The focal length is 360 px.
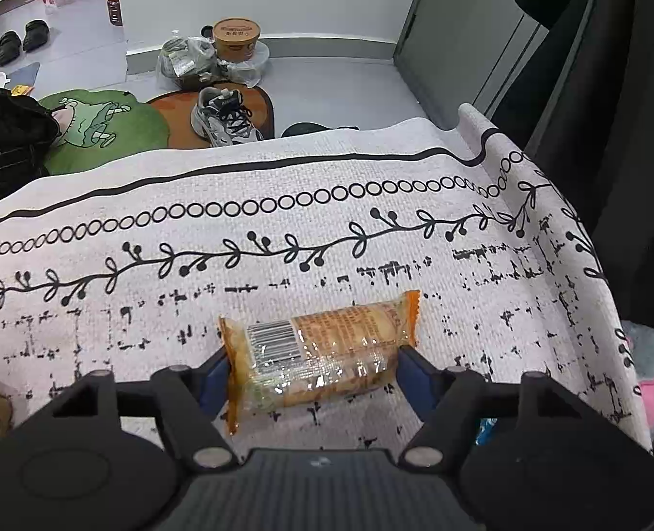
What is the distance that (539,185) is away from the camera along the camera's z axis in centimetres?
20.3

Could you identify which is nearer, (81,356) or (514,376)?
(81,356)

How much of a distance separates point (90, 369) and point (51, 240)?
0.088m

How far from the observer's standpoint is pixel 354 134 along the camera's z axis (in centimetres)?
25.4

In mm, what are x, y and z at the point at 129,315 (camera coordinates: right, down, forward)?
(-103, 26, 167)

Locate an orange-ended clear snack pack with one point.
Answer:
(322,355)

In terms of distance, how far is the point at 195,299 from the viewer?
0.174 m

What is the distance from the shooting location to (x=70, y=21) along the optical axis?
3.420 feet

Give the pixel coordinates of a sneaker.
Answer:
(225, 115)

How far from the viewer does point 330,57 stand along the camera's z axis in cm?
109.2

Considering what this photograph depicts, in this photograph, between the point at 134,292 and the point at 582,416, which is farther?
the point at 134,292

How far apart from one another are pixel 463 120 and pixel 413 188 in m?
0.094

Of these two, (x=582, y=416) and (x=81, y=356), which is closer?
(x=582, y=416)

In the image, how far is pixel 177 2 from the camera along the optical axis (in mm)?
775

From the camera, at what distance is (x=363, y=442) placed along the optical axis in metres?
0.156

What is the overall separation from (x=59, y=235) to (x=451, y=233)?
0.243 meters

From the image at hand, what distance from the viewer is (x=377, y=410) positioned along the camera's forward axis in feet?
0.540

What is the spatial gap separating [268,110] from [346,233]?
809 mm

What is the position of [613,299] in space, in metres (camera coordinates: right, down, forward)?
(0.170, 0.020, 0.163)

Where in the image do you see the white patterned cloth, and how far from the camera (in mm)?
(274, 234), 199 mm

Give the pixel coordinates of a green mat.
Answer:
[99, 127]
